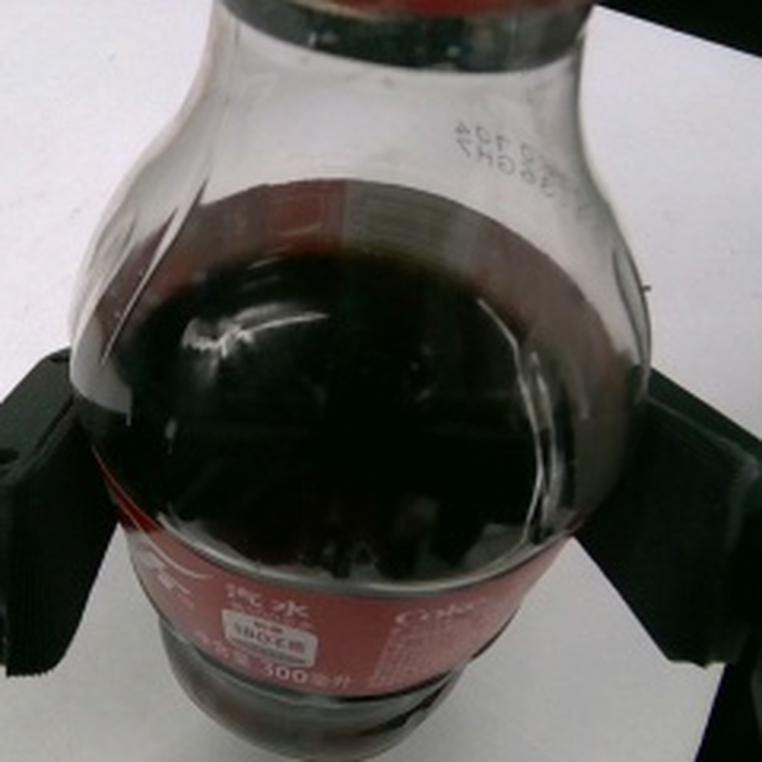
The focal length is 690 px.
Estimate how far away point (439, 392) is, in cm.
6.6
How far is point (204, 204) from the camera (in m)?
0.07
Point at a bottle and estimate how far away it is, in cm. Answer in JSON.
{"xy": [357, 357], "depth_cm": 6.5}
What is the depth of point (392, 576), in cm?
6.9
